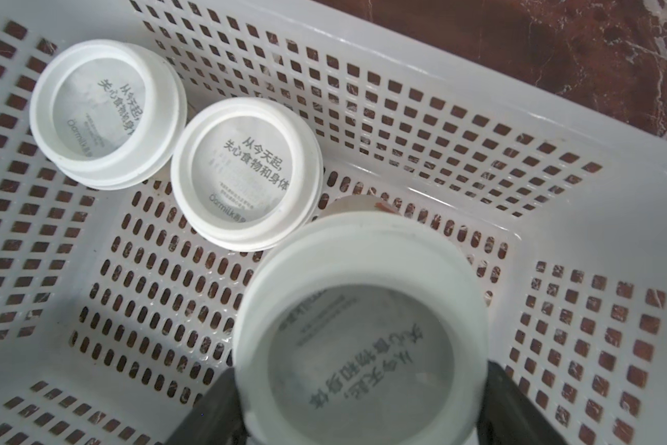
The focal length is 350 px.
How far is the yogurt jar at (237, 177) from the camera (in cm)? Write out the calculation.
True size ~ 6.9 cm
Edge pixels: (185, 216), (308, 126)
Size in the image = sqrt((308 - 185)**2 + (216 - 126)**2) = 152 px
Depth = focal length * true size / size in the image = 350 * 6.9 / 152 = 15.9 cm
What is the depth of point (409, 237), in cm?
8.5
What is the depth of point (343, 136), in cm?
22.3
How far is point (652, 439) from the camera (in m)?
0.129
